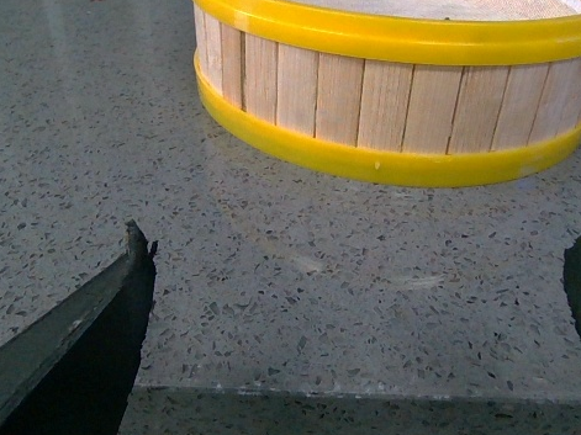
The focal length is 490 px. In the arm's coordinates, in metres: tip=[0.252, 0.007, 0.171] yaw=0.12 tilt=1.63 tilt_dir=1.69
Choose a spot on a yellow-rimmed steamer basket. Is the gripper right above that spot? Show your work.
Yellow-rimmed steamer basket: pixel (362, 96)
Where the gripper would land: (341, 407)
Gap right in the picture ≈ 0.011 m
Gap up in the picture ≈ 0.092 m
Picture right, in the arm's axes = (cos(yaw), sin(yaw)) = (cos(0.12), sin(0.12)) = (0.993, 0.120)
Picture up, in the arm's axes = (-sin(yaw), cos(yaw)) = (-0.120, 0.993)
Move = gap right × picture right + gap up × picture up = 0.011 × (0.993, 0.120) + 0.092 × (-0.120, 0.993) = (0.000, 0.093) m
New position = tip + move = (0.252, 0.007) + (0.000, 0.093) = (0.252, 0.100) m
Distance to move = √(0.000² + 0.093²) = 0.093 m
Lined up (within 0.02 m)? 0.093 ≥ 0.02, so no
